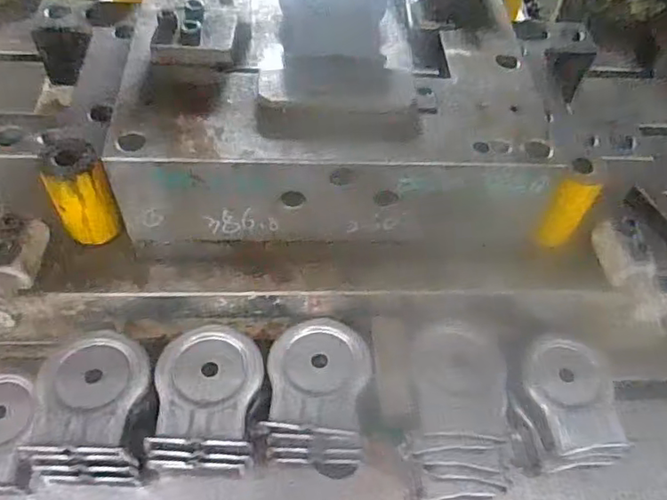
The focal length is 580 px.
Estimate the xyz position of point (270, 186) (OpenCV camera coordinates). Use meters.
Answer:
(-0.054, -0.055, 0.505)

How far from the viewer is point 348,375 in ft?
1.869

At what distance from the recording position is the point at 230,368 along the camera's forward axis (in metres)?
0.574

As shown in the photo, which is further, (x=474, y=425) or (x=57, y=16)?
(x=57, y=16)

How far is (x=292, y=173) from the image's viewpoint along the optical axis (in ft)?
1.633

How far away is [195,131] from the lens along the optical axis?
0.488 meters

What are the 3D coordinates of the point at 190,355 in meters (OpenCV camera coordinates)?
(-0.140, 0.103, 0.571)

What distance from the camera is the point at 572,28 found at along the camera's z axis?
0.752 meters

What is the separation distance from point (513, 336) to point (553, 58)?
1.144ft

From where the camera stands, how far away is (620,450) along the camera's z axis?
60.3 centimetres

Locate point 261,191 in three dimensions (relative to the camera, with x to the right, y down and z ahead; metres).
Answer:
(-0.064, -0.051, 0.510)

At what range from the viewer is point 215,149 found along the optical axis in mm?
477

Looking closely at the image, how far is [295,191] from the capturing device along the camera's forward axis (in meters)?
0.511

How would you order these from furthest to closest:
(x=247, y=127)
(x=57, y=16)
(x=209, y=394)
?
(x=57, y=16) → (x=209, y=394) → (x=247, y=127)

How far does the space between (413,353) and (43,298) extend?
0.370 metres

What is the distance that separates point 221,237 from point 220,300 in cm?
6.4

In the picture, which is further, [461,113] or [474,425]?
[474,425]

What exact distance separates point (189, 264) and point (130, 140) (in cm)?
14.2

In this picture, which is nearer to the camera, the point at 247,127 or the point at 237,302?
the point at 247,127

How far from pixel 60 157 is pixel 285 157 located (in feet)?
0.706

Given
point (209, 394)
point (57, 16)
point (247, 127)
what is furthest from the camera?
point (57, 16)

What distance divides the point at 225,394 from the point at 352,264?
17.2cm

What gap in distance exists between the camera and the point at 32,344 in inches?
25.08
